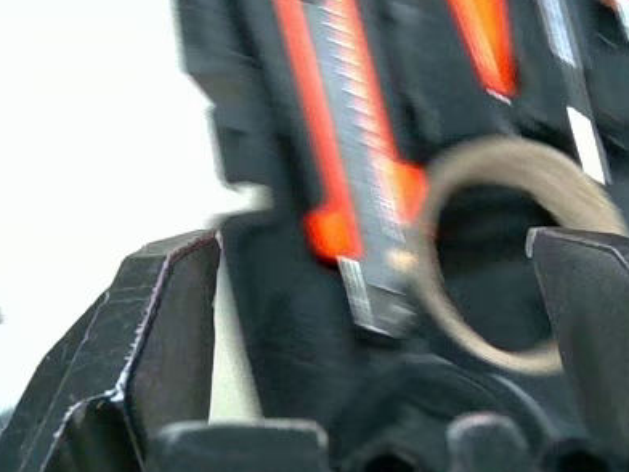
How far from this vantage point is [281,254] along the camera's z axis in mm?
172

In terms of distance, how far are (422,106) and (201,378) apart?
4.56 inches

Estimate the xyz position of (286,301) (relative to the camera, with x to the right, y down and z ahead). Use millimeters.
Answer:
(-7, 17, 169)

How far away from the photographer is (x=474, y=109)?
175mm

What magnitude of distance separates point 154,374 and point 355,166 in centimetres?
11.4

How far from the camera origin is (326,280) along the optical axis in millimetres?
170

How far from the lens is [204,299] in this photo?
92mm

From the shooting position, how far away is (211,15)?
0.186m

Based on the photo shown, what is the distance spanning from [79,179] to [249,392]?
0.258ft

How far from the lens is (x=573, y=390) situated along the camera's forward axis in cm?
9.6

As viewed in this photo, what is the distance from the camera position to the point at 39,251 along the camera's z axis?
0.586 ft

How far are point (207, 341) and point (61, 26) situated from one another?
14.2 cm

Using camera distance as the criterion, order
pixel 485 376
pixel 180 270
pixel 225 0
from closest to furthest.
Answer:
1. pixel 180 270
2. pixel 485 376
3. pixel 225 0

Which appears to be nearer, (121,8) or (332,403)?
(332,403)

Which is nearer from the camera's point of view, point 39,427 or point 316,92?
point 39,427

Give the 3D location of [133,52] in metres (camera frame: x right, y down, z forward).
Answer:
(-0.054, -0.055, 0.189)

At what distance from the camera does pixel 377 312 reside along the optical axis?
0.167m

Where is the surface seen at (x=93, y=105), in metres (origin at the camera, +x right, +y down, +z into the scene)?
(-0.065, -0.039, 0.187)

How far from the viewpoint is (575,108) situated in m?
0.172

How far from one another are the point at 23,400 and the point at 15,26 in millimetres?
166

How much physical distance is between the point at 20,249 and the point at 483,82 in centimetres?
13.8

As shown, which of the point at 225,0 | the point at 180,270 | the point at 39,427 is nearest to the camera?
the point at 39,427
